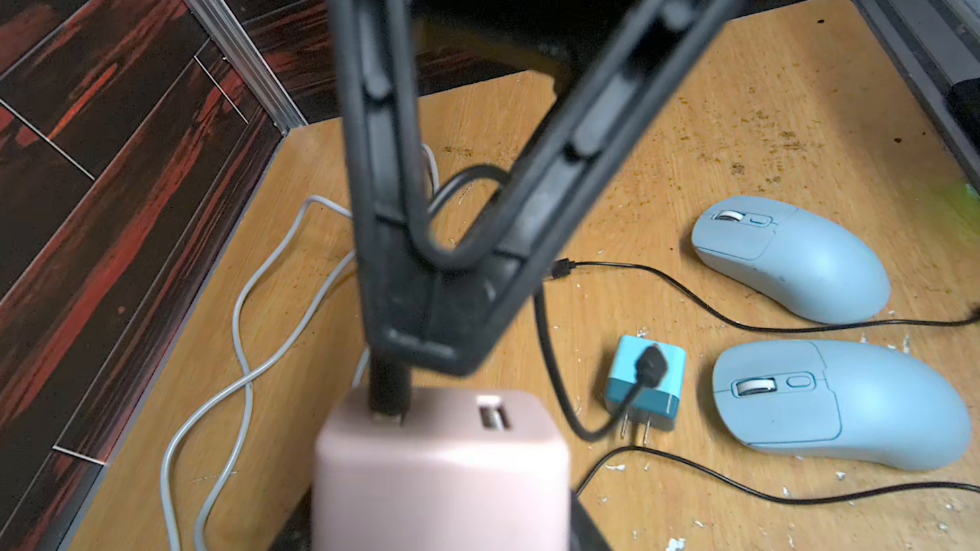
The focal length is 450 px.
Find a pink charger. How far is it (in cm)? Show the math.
Position in the image: (437, 498)
Opposite edges: (311, 509), (569, 509)
Size in pixels = 569 - 311 = 258 px
Real size ≈ 4.0 cm
Depth = focal length × real size / size in pixels = 450 × 4.0 / 258 = 7.0 cm
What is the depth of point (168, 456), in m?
0.403
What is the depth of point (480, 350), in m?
0.062
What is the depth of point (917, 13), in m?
0.381
